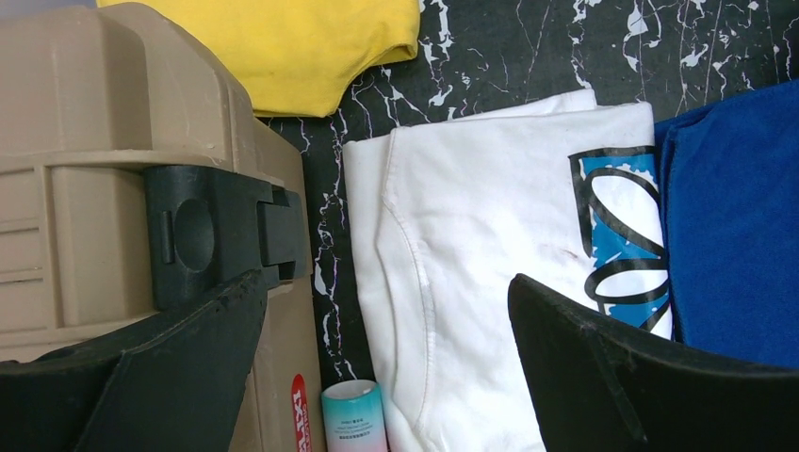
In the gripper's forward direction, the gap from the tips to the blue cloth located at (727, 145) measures 14.5 centimetres.
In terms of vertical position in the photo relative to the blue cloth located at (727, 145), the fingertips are further down.
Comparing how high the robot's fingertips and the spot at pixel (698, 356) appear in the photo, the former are higher.
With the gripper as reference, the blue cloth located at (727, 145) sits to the right.
